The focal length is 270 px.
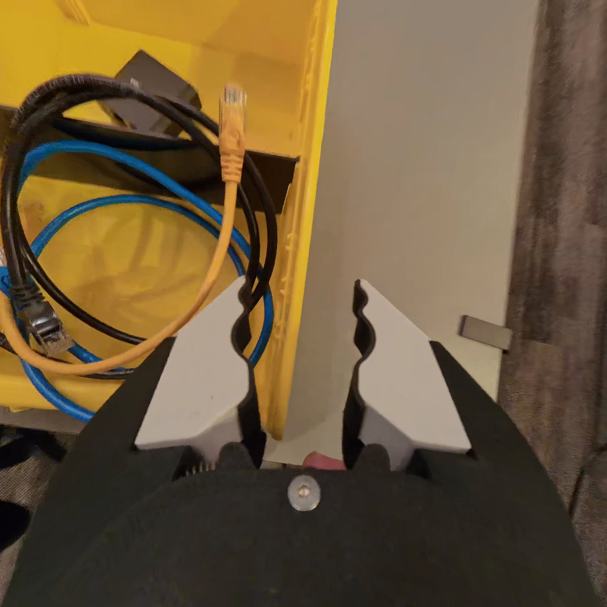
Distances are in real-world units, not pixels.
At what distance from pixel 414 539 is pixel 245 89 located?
0.29m

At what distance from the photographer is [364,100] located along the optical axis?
0.794 feet

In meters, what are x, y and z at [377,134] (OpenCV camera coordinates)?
(0.064, -0.149, 0.240)

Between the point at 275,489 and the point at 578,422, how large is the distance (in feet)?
4.76

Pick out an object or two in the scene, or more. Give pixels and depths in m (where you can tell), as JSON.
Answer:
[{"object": "orange plug", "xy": [232, 123], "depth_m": 0.124}, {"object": "black divider", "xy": [269, 179]}, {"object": "small black switch", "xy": [154, 91]}, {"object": "yellow bin", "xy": [315, 158], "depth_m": 0.121}]

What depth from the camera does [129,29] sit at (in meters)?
0.22

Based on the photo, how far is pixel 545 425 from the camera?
987 mm

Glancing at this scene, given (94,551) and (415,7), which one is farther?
(415,7)

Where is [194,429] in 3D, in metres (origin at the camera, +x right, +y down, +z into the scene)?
(-0.026, 0.030, 0.063)

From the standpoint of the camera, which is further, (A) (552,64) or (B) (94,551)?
(A) (552,64)

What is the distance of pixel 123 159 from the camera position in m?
0.15

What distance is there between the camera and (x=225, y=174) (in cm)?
13.3

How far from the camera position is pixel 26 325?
143 millimetres

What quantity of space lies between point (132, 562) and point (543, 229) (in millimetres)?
1425

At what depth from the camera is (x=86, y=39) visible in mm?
212

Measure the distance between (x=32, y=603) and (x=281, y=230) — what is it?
19.3cm

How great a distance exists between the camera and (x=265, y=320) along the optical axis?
160mm

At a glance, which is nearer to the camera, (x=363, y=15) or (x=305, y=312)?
(x=305, y=312)
